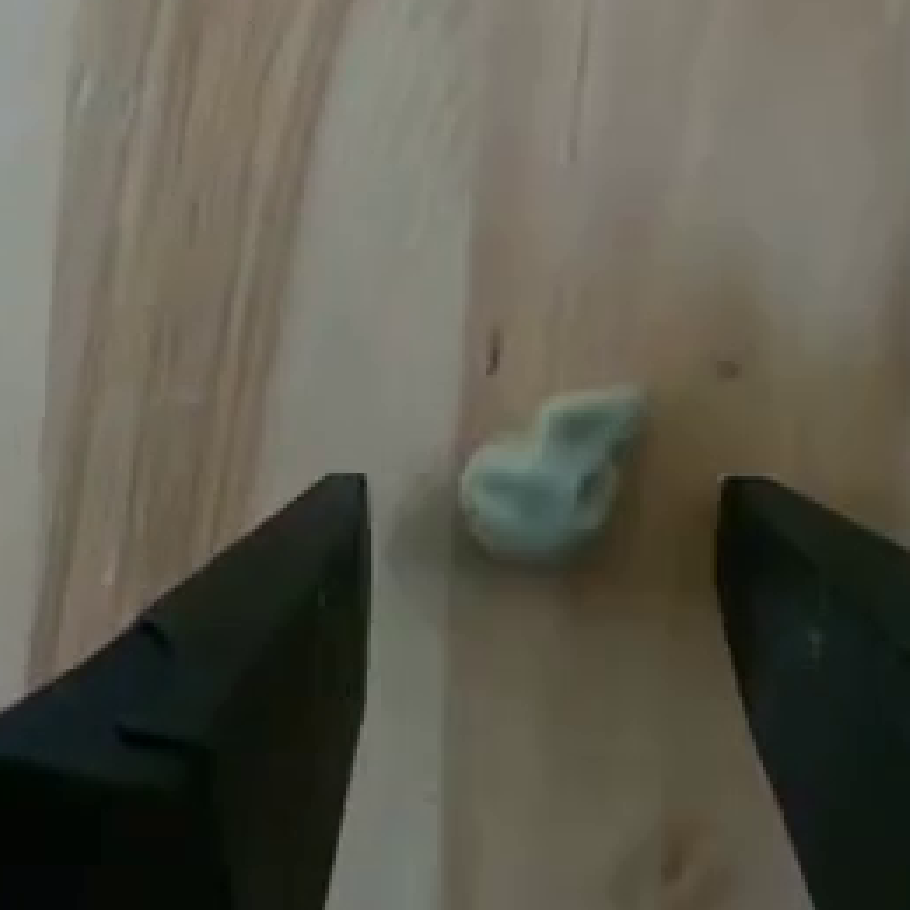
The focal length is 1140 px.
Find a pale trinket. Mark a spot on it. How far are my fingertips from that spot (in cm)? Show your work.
Where the fingertips would meet: pixel (552, 527), depth ≈ 11.0 cm
Pale trinket: pixel (551, 470), depth ≈ 10.9 cm
Forward = object depth − fingertip depth = 10.9 − 11.0 = -0.1 cm
Right of the fingertips ≈ 0.0 cm
Down from the fingertips ≈ -0.6 cm
Total distance = √(forward² + right² + down²) = √((-0.1)² + 0.0² + (-0.6)²) = 0.6 cm
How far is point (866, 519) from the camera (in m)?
0.11
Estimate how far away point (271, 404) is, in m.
0.12
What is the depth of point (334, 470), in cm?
11.4
